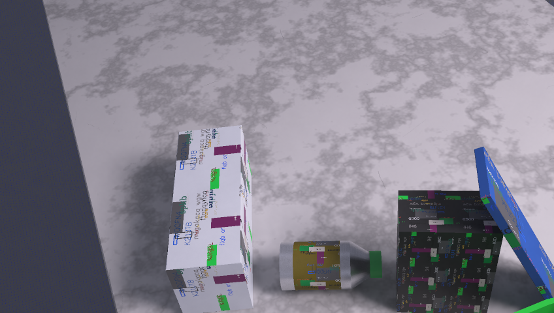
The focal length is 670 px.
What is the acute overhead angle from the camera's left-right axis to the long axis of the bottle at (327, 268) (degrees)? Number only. 3
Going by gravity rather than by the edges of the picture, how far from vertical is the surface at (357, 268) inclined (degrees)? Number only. 35
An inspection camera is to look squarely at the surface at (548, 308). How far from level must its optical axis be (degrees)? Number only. 1
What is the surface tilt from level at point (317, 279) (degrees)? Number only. 69
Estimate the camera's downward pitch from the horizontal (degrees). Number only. 46
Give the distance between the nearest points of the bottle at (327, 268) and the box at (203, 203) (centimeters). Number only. 3.5
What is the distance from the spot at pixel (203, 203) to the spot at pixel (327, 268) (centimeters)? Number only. 15.8
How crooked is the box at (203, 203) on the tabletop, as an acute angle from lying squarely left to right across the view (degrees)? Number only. 88
